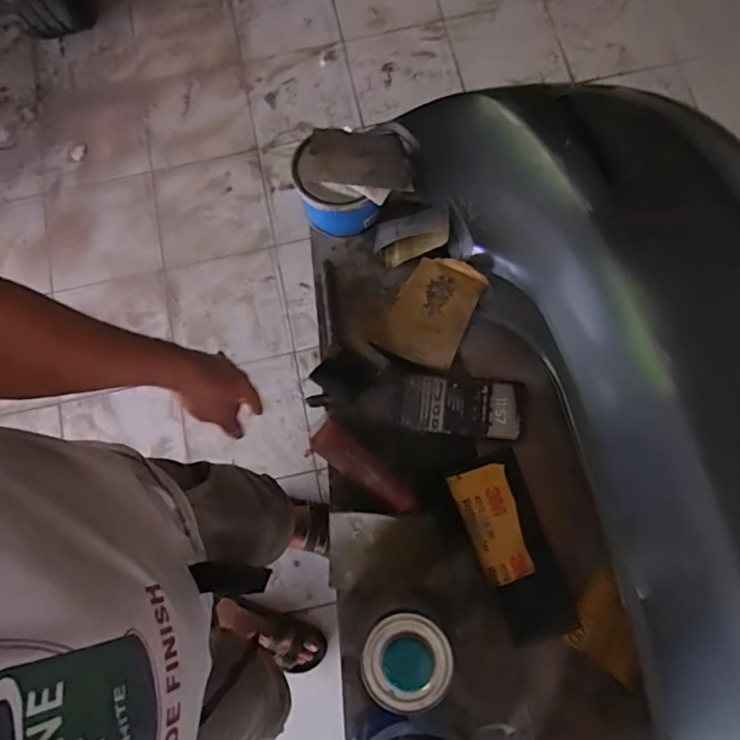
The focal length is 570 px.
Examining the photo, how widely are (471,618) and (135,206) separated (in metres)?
1.350

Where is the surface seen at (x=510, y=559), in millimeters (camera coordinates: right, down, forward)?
(172, 232, 699)

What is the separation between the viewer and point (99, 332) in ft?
1.609

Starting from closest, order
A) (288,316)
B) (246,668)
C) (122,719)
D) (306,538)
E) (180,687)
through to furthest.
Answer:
1. (122,719)
2. (180,687)
3. (246,668)
4. (306,538)
5. (288,316)

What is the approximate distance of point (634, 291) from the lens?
68.1 centimetres

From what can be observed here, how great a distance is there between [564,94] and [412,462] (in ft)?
1.923

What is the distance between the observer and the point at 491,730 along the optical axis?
0.679 m

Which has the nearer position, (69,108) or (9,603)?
(9,603)

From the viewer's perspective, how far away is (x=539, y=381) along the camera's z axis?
741mm

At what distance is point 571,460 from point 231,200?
3.944 ft

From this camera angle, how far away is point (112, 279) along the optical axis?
147.8 centimetres

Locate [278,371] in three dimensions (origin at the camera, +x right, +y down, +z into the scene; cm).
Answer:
(-22.7, 0.5, 141.7)

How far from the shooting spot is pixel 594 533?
68.0cm

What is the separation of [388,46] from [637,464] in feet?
4.719

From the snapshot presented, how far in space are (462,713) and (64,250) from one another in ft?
4.628

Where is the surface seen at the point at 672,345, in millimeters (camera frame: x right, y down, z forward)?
(357, -29, 672)

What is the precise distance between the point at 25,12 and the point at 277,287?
90.5 centimetres

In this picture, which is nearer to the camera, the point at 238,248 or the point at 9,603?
the point at 9,603

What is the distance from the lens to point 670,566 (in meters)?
0.632

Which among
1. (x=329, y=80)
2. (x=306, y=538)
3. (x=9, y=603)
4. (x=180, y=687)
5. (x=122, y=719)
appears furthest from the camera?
(x=329, y=80)

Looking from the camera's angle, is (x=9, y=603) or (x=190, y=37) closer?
(x=9, y=603)

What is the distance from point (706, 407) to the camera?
0.651m

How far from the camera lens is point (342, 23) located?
1658 millimetres
